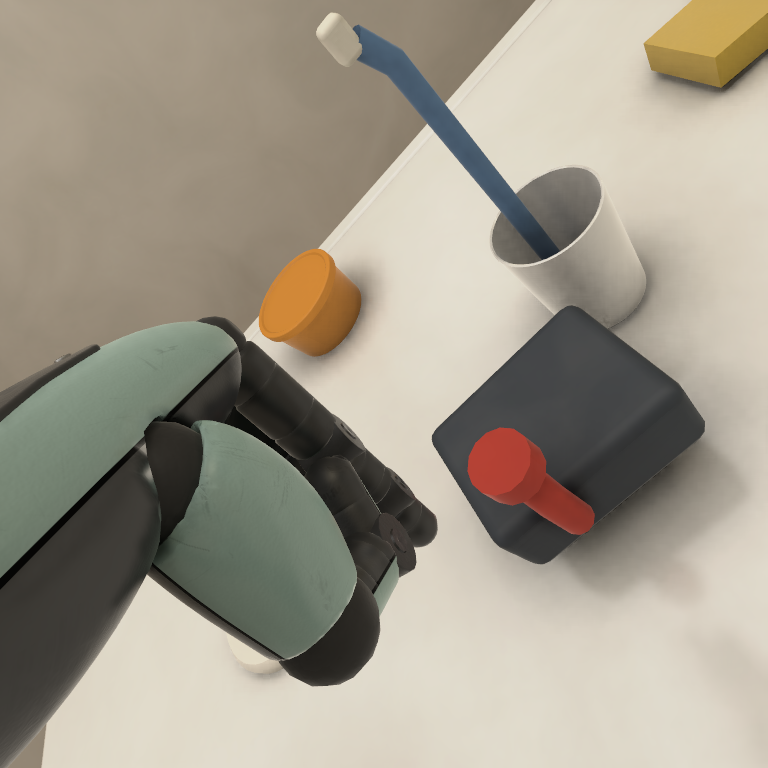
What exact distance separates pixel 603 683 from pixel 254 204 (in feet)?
6.936

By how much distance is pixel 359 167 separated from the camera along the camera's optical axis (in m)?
2.157

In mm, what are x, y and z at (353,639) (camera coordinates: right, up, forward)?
(-5, -41, 86)

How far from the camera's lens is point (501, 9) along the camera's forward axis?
199.7cm

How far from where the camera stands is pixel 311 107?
1.967 metres

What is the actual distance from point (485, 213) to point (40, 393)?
458mm

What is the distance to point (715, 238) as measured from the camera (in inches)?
12.80

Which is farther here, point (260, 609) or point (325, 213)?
point (325, 213)

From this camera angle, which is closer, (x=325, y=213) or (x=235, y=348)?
(x=235, y=348)

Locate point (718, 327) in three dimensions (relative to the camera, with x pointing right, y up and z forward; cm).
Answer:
(18.8, 3.2, 30.1)

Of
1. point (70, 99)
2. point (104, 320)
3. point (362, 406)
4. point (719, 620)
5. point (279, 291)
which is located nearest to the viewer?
point (719, 620)

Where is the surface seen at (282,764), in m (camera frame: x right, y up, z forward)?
(-0.069, -0.258, 0.364)

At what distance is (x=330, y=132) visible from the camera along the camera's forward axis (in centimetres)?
204.0

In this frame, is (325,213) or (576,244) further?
(325,213)

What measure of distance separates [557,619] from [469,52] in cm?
225.4

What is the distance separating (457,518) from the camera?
0.358 m

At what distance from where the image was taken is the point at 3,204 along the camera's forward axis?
1811 millimetres

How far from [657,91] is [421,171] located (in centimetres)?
24.3

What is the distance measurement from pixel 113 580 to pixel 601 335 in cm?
24.7

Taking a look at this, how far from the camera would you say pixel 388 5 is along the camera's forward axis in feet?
6.111

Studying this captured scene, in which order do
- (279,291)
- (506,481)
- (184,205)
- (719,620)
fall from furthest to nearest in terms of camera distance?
(184,205)
(279,291)
(719,620)
(506,481)

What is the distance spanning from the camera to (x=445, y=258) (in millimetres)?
489

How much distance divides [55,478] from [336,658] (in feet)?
0.167
